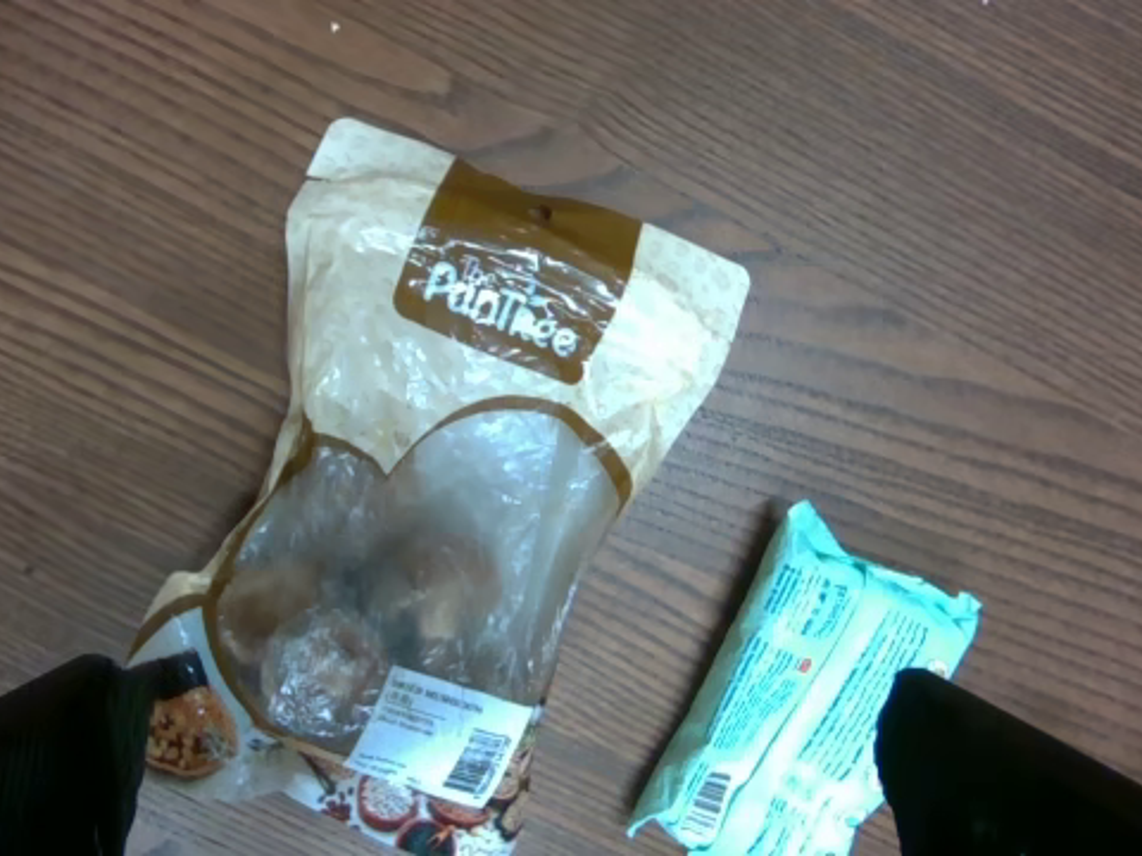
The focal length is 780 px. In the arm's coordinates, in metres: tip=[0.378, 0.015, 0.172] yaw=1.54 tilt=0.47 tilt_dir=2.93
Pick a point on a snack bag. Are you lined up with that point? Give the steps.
Snack bag: pixel (457, 452)
Where the gripper would land: (457, 540)
Offset right in the picture ≈ 0.000 m
Offset up in the picture ≈ 0.027 m
Picture right, in the arm's axes = (cos(yaw), sin(yaw)) = (cos(1.54), sin(1.54)) = (0.031, 1.000)
Picture up, in the arm's axes = (-sin(yaw), cos(yaw)) = (-1.000, 0.031)
Move = offset right · picture right + offset up · picture up = 0.000 · (0.031, 1.000) + 0.027 · (-1.000, 0.031) = (-0.027, 0.001) m
Target = tip + move = (0.378, 0.015) + (-0.027, 0.001) = (0.351, 0.016) m
Distance to move = √((-0.027)² + 0.001²) = 0.027 m
Lined up (within 0.02 m)? 0.027 ≥ 0.02, so no
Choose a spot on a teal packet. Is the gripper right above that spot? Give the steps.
Teal packet: pixel (812, 693)
Where the gripper would land: (457, 540)
Offset right in the picture ≈ 0.120 m
Offset up in the picture ≈ -0.052 m
Picture right, in the arm's axes = (cos(yaw), sin(yaw)) = (cos(1.54), sin(1.54)) = (0.031, 1.000)
Picture up, in the arm's axes = (-sin(yaw), cos(yaw)) = (-1.000, 0.031)
Move = offset right · picture right + offset up · picture up = 0.120 · (0.031, 1.000) + (-0.052) · (-1.000, 0.031) = (0.056, 0.118) m
Target = tip + move = (0.378, 0.015) + (0.056, 0.118) = (0.434, 0.133) m
Distance to move = √(0.056² + 0.118²) = 0.131 m
Lined up (within 0.02 m)? 0.131 ≥ 0.02, so no
